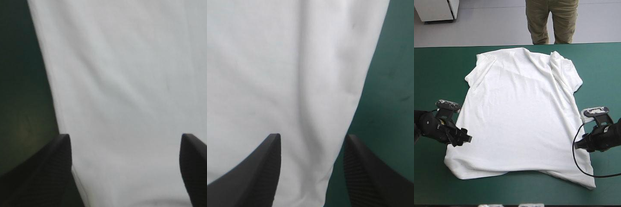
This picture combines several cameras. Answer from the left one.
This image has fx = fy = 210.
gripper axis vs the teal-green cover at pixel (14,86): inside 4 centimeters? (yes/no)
No.

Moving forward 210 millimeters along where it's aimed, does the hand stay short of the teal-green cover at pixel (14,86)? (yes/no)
No.

